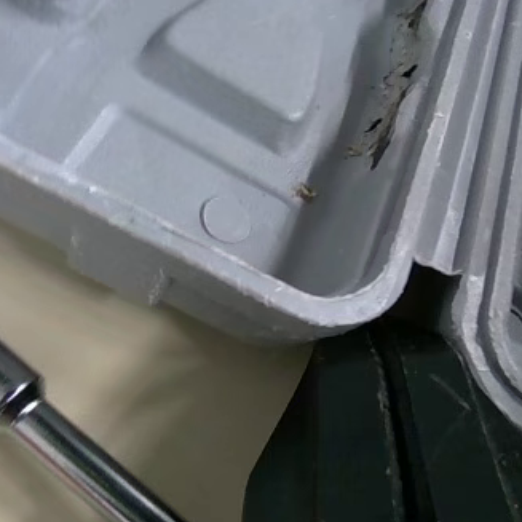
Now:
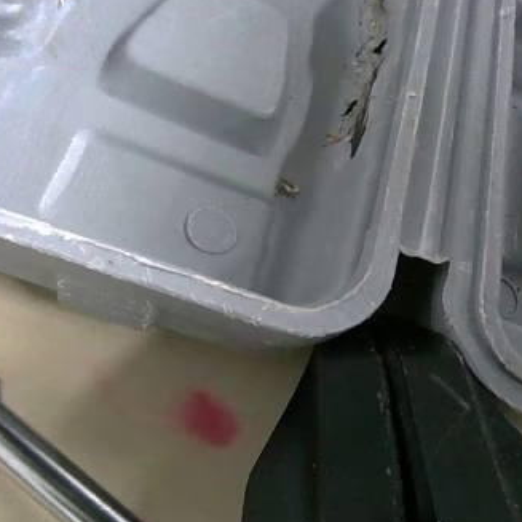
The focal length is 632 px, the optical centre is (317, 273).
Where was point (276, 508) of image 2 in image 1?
on the gripper
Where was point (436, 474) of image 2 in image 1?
on the gripper
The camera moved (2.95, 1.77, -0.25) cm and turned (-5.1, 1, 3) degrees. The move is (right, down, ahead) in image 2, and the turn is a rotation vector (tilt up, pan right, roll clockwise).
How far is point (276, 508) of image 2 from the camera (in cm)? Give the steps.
Same point in image 1: it moves with the camera, so can't triangulate
Depth by eye ≈ 6.2 cm
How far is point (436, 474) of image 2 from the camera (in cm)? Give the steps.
Same point in image 1: it moves with the camera, so can't triangulate
Depth by eye ≈ 6.1 cm
